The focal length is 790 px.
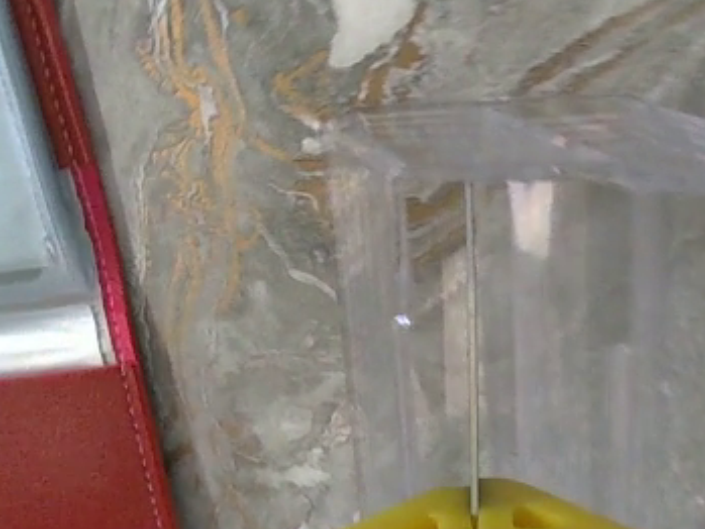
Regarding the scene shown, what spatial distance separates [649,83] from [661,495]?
0.311ft

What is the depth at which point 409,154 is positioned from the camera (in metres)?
0.16

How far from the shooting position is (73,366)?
0.18 m

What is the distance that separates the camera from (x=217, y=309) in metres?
0.17

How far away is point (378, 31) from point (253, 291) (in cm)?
6.0

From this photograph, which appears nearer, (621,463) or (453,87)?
(453,87)

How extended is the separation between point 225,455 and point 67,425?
0.112 feet

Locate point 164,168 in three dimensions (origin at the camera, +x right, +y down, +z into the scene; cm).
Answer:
(-3.7, -2.0, 16.5)

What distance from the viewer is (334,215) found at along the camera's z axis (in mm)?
163

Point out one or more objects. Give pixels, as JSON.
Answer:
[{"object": "clear sheet", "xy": [627, 324]}]

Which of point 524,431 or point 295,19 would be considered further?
point 524,431

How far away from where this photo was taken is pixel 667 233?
6.06 inches

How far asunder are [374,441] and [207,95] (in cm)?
8.3

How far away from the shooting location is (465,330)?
16.7cm

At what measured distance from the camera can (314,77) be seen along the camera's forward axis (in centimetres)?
15.4

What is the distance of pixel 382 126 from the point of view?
0.15 meters

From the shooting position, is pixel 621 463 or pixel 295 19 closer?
pixel 295 19

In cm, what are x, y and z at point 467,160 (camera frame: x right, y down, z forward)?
(2.3, -2.1, 15.4)
